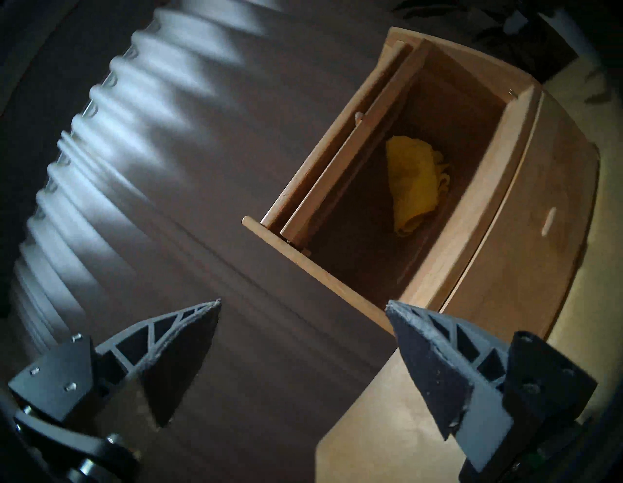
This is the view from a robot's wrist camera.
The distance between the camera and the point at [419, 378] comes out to 0.078 m.
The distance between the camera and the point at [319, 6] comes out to 1.146 m.
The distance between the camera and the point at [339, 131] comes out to 0.328 m.
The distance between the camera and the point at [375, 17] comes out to 1.116 m.
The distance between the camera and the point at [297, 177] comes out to 0.331 m.
